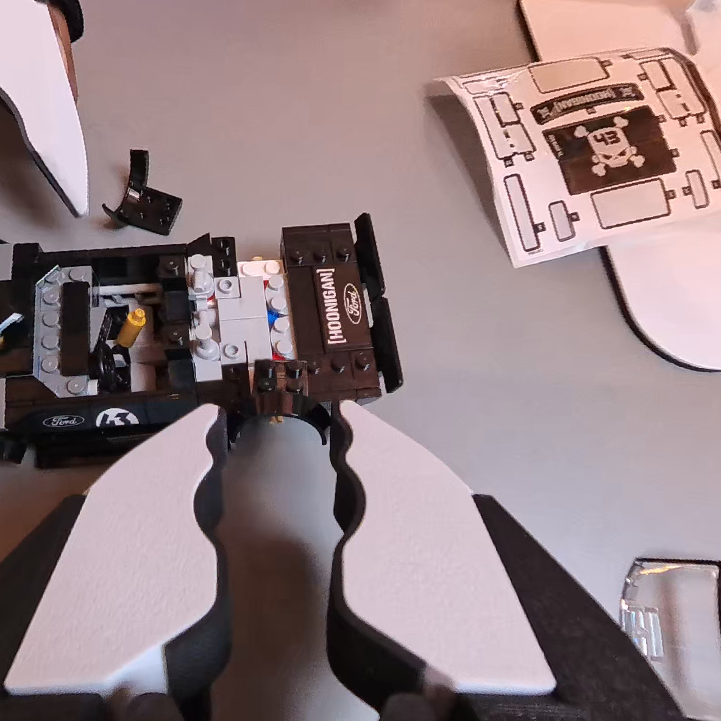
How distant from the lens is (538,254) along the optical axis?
224 mm

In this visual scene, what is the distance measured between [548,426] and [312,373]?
93 millimetres

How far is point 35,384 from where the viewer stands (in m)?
0.13

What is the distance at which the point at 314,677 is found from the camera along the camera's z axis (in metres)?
0.14

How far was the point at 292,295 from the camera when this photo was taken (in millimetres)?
167

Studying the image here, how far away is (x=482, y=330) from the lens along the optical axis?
206 millimetres

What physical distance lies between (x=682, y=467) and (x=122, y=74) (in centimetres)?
28.2

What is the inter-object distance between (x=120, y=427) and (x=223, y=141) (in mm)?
140

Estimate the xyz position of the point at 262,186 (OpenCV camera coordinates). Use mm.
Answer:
(-44, -71, 217)

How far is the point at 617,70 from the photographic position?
0.848 ft

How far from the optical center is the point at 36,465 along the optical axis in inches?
5.77

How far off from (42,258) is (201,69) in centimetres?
13.2

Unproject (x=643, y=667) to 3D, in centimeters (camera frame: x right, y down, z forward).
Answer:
(3.6, 4.1, 6.6)

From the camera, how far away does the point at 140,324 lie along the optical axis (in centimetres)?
15.3

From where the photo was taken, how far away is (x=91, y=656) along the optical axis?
5.5cm

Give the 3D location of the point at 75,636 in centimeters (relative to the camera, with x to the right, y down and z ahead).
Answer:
(-3.9, 3.8, 5.7)
